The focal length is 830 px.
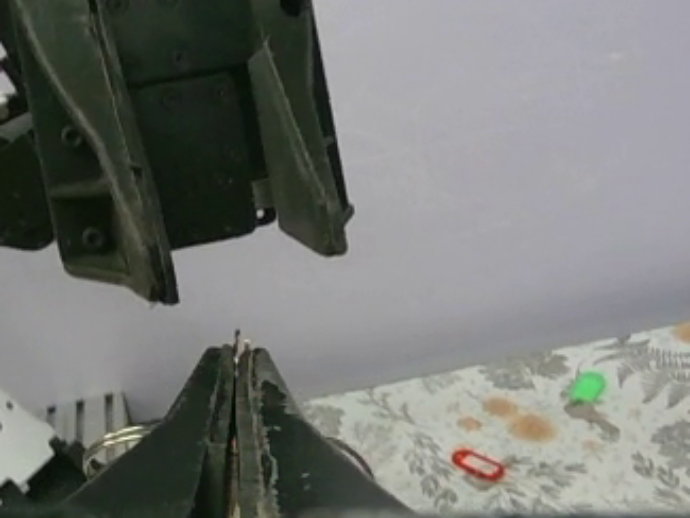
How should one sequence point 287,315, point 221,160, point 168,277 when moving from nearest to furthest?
point 168,277 < point 221,160 < point 287,315

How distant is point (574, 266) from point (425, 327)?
17.4cm

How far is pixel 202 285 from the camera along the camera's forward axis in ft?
2.71

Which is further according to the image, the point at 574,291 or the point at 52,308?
the point at 574,291

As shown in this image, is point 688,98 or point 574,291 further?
point 574,291

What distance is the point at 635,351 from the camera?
2.841ft

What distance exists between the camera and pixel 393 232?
859mm

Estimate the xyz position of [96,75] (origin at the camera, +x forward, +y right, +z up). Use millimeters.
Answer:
(202, -62, 46)

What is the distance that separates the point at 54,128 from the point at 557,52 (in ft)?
2.24

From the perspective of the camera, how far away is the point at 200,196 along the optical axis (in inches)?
9.60

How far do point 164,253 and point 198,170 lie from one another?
7.1cm

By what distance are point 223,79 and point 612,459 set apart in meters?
0.59

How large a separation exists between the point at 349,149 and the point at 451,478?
0.32m

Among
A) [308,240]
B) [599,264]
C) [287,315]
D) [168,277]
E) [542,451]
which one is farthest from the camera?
[599,264]

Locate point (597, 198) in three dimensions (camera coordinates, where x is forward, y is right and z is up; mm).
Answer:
(906, 261, 63)

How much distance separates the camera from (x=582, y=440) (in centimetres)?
74.5

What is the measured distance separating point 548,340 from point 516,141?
0.800ft

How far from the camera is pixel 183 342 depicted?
0.85 metres

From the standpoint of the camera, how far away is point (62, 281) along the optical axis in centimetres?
78.5

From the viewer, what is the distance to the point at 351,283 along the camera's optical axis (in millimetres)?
870

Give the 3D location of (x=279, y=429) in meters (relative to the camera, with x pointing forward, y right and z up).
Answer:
(0.102, -0.008, -0.021)

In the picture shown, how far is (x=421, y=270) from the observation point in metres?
0.89
